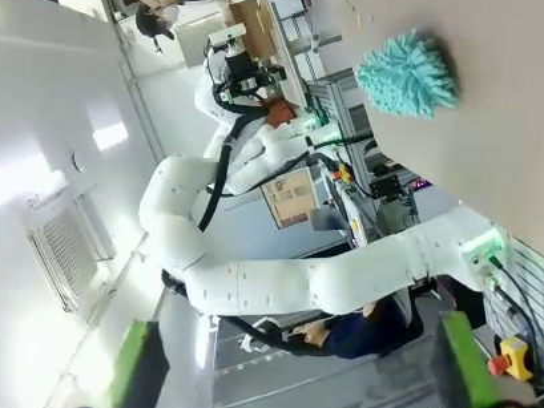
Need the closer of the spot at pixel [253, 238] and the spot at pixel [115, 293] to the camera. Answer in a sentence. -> The spot at pixel [115, 293] sits closer.
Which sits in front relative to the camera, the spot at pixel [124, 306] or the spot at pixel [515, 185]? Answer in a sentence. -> The nearer one is the spot at pixel [515, 185].
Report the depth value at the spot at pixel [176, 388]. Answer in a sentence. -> It's 363 centimetres away.
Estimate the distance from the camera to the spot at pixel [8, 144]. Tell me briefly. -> 273 centimetres, roughly.
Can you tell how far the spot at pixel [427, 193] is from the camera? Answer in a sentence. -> The camera is 238 centimetres from the spot at pixel [427, 193].
